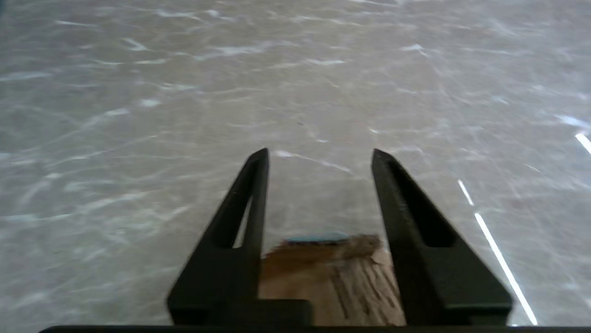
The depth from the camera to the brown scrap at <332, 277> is 11.3 cm.
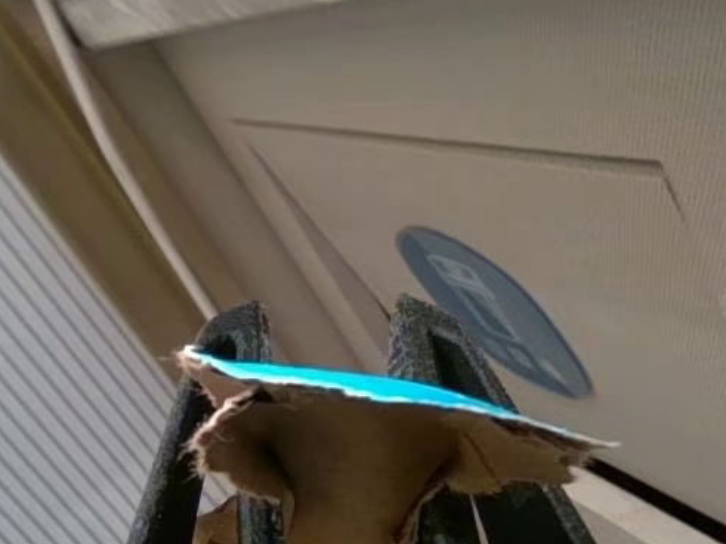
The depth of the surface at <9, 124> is 55.9 cm.
